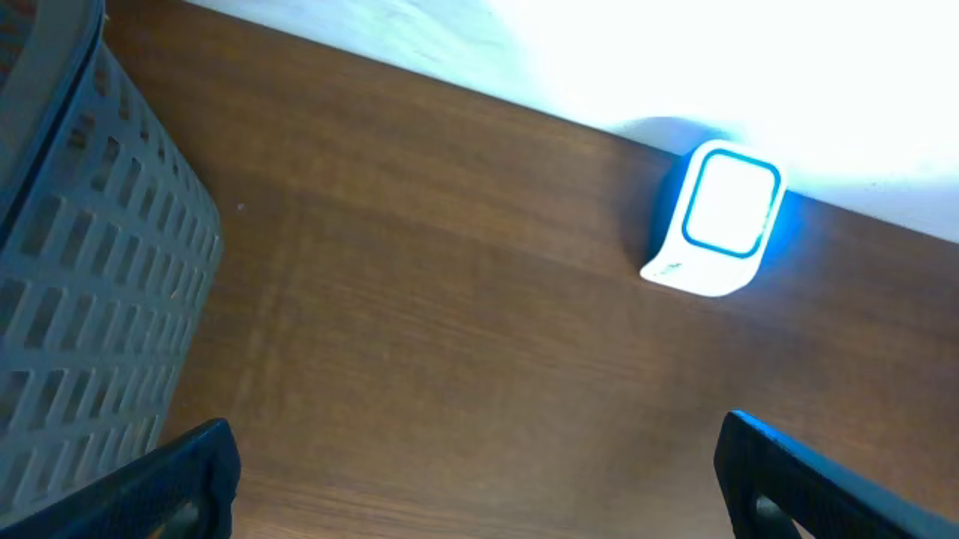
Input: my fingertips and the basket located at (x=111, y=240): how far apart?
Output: 253mm
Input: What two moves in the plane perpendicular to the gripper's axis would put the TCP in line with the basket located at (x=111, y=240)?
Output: left 192mm; down 23mm
